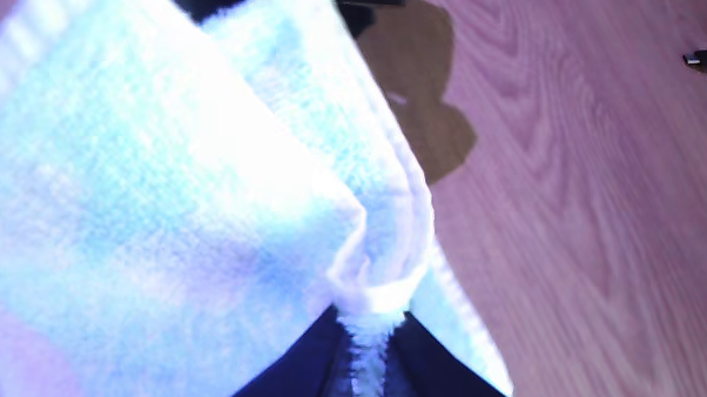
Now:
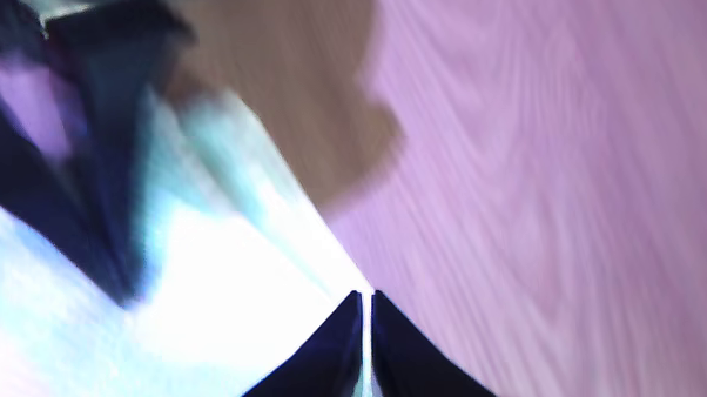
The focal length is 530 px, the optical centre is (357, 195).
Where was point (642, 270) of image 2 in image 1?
[668, 255]
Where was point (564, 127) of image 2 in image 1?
[587, 137]
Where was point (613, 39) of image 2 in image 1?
[610, 76]
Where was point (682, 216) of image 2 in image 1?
[687, 214]
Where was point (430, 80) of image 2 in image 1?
[477, 91]
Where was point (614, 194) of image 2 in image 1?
[634, 193]
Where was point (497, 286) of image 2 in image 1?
[557, 262]
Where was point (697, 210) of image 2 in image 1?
[696, 210]
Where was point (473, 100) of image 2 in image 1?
[514, 110]
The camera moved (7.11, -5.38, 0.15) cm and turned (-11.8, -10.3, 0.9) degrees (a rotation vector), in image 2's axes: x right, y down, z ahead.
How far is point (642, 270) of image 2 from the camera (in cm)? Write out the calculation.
Match in image 1: (668, 255)
Lens distortion: small
Without the rotation = (668, 255) rotated by (11.8, 10.3, -0.9) degrees = (813, 139)
Disparity in x = 813 − 642 = 171 px
Pixels from centre = 813 − 357 = 456 px
Depth = (focal length × move right − pixels from centre × move ahead) ÷ disparity = (530 × 7.11 − 456 × 0.15) ÷ 171 = (3768.3 − 68.4) ÷ 171 = 3699.9 ÷ 171 = 21.6 cm
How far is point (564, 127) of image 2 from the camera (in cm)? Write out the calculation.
Match in image 1: (587, 137)
Lens distortion: small
Without the rotation = (587, 137) rotated by (11.8, 10.3, -0.9) degrees = (725, 4)
Disparity in x = 725 − 564 = 161 px
Pixels from centre = 725 − 357 = 368 px
Depth = (focal length × move right − pixels from centre × move ahead) ÷ disparity = (530 × 7.11 − 368 × 0.15) ÷ 161 = (3768.3 − 55.2) ÷ 161 = 3713.1 ÷ 161 = 23.1 cm
